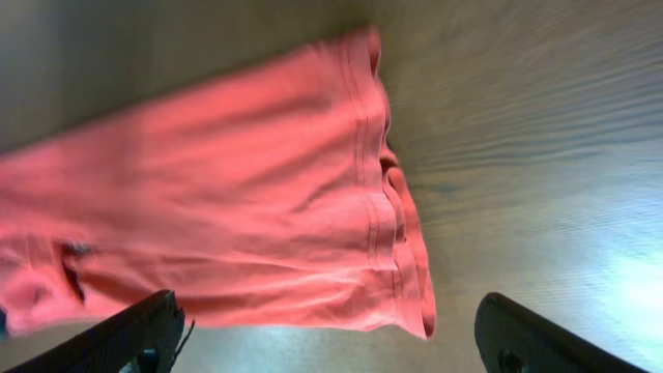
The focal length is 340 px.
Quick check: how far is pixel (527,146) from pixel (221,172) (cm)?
22 centimeters
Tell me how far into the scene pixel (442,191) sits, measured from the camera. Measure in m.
0.22 meters
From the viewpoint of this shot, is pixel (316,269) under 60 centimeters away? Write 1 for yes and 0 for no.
1
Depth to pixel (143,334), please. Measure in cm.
8 centimeters
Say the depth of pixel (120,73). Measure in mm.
302 millimeters
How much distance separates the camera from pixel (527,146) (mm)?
190 millimeters
